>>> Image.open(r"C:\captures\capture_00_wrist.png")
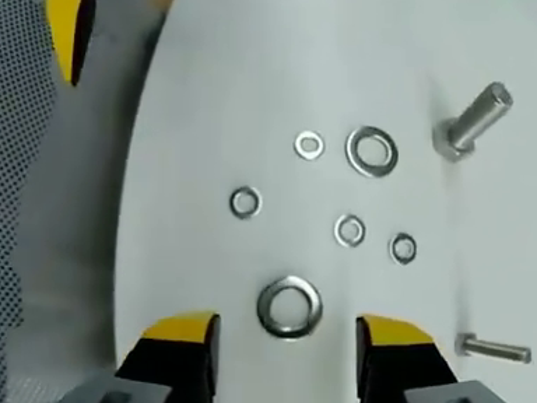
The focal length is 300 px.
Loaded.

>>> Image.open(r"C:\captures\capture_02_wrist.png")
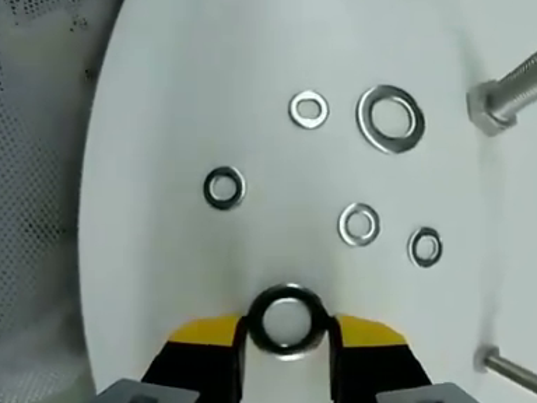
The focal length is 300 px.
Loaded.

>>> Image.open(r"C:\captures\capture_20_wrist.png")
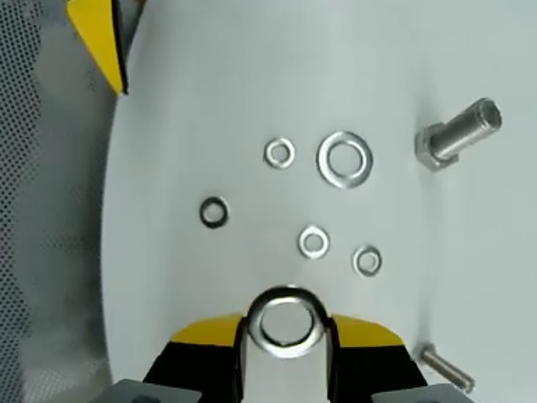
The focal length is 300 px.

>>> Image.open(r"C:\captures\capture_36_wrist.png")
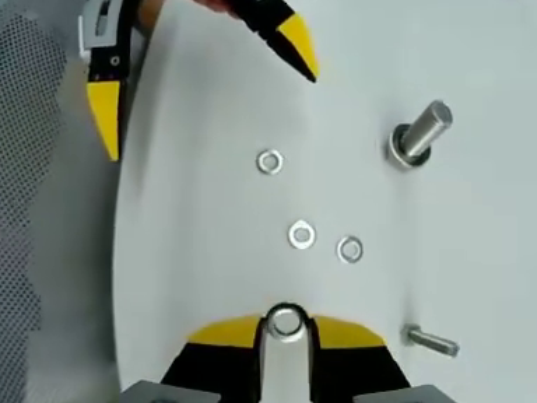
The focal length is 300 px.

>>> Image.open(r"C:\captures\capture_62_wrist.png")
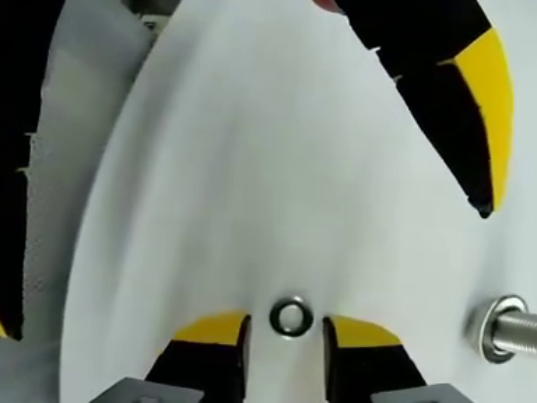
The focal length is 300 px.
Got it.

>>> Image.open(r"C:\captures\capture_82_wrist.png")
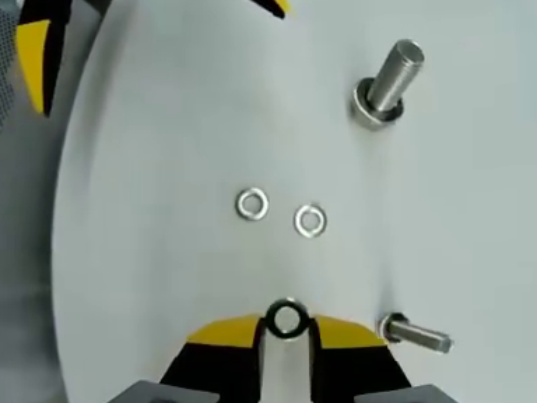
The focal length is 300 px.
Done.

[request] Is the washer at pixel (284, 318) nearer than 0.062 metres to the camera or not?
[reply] no
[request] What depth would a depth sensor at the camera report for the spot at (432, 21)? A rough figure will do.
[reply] 0.23 metres
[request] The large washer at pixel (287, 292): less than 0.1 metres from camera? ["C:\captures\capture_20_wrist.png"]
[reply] no
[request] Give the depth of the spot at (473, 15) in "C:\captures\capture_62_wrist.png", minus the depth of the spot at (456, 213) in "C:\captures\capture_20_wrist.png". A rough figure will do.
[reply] -0.13 metres
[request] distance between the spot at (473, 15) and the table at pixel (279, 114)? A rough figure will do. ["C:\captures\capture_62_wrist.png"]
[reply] 0.11 metres
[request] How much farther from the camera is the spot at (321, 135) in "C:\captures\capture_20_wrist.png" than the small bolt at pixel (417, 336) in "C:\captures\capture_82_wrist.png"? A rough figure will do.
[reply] 0.07 metres
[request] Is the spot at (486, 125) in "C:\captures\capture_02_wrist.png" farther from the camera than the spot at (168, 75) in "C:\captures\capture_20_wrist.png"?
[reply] no
